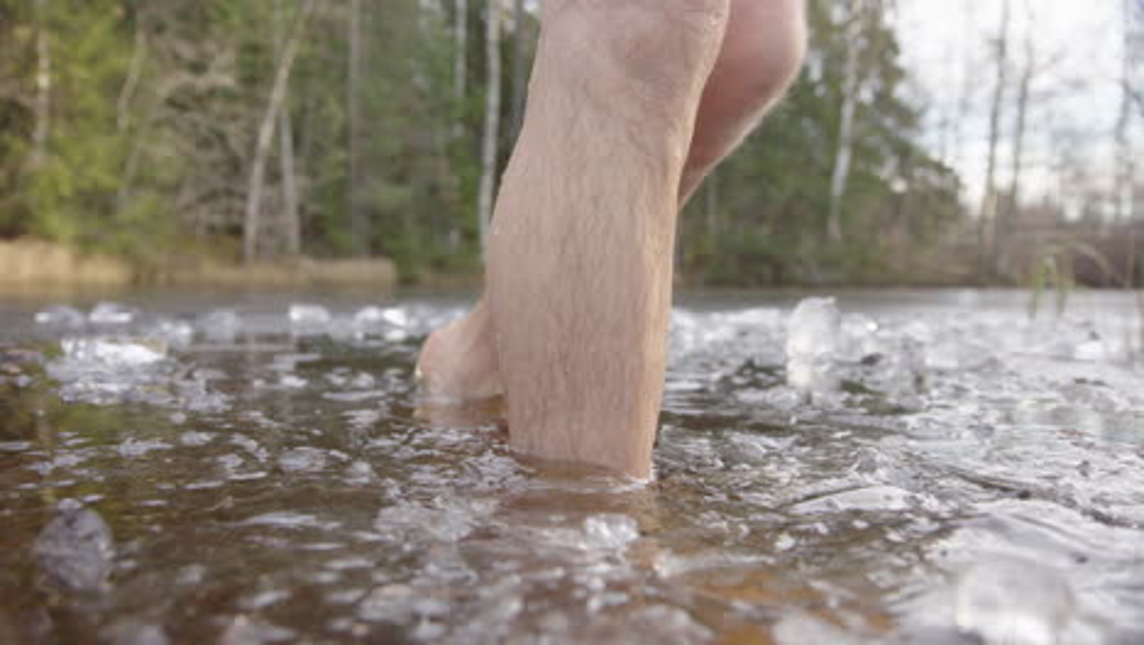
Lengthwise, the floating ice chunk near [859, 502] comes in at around 7.5 cm.
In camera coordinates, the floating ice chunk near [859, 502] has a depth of 65.4 cm.
